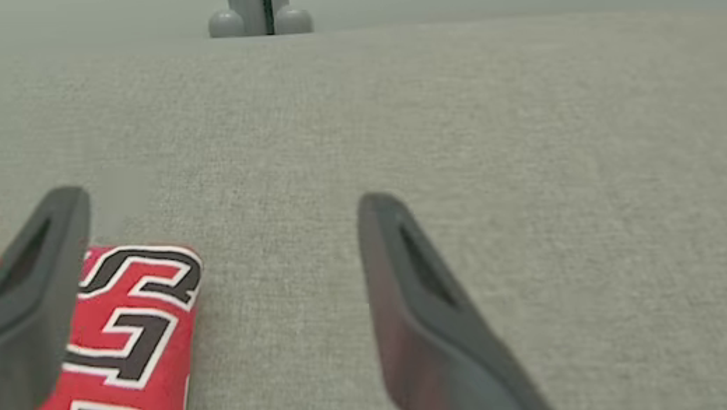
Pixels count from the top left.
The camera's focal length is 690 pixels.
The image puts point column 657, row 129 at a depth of 32 cm.
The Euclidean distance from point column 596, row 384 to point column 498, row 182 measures 10 cm.
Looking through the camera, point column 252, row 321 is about 24 cm away.
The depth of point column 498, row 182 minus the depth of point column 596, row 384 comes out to 7 cm.
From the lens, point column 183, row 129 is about 33 cm away.
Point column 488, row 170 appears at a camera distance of 30 cm.
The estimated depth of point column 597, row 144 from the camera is 32 cm.
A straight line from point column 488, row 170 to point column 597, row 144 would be 5 cm long.
